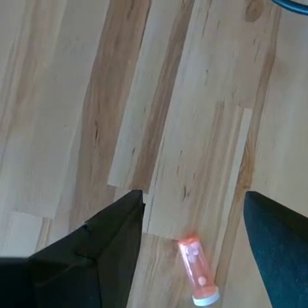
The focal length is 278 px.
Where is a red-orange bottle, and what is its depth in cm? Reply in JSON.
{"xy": [197, 274], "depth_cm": 28.7}
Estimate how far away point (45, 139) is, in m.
0.288
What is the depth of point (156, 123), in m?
0.293
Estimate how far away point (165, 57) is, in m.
0.295
